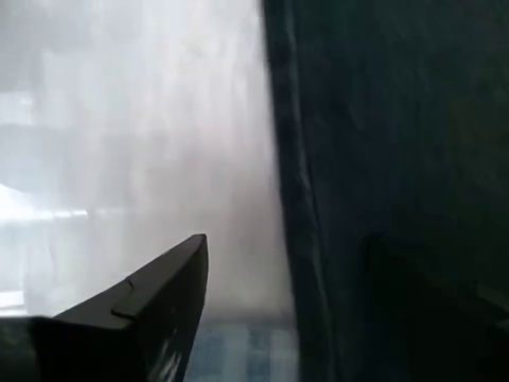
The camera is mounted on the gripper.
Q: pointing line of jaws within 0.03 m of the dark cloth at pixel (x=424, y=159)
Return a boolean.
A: False
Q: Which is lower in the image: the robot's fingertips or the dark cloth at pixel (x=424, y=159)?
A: The robot's fingertips
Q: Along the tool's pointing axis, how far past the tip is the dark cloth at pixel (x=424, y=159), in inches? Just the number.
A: 0.4
